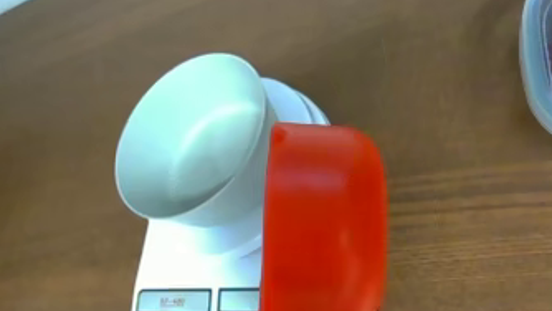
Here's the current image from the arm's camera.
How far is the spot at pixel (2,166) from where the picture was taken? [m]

0.621 meters

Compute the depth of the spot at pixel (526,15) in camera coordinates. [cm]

27.5 centimeters

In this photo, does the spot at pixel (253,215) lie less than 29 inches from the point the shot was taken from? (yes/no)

yes

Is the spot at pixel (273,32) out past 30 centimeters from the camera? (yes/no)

yes

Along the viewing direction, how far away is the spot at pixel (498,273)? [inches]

11.6 inches

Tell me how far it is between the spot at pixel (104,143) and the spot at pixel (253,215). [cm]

25.2 centimeters

